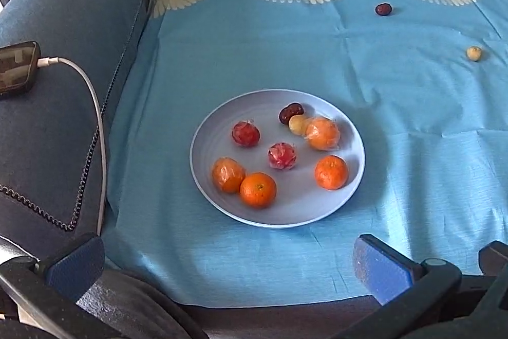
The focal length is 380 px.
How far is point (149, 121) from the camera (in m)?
0.486
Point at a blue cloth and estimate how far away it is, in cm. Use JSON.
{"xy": [480, 152], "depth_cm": 41.5}
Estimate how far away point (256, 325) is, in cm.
35.3
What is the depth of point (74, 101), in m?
0.390
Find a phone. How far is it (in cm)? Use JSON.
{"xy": [6, 71], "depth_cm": 34.3}
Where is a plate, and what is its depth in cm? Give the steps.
Position in the image: (300, 203)
Opposite edges: (190, 158), (364, 158)
Apparent size = 364 - 190 = 174 px
Physical size ≈ 19.8 cm
Distance from the camera = focal length × physical size / apparent size = 380 × 19.8 / 174 = 43.2 cm
